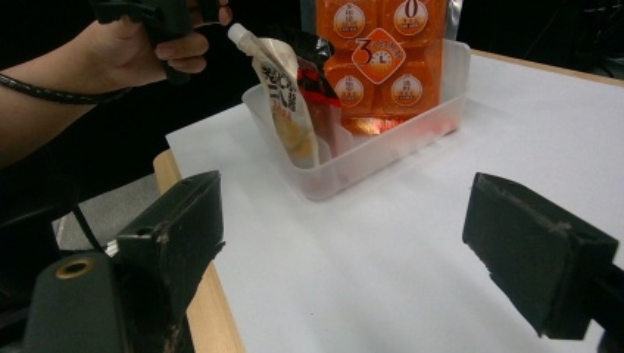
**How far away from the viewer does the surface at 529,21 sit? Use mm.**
The surface at 529,21 sits about 1329 mm away.

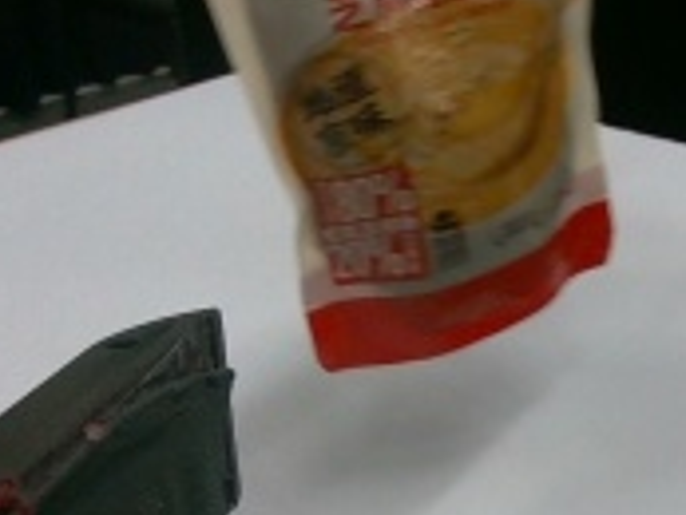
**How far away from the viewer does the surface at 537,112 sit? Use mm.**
The surface at 537,112 sits about 202 mm away.

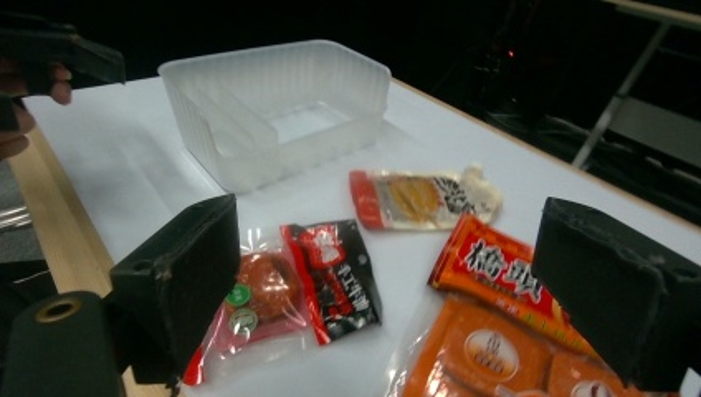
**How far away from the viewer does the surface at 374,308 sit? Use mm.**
The surface at 374,308 sits about 265 mm away.

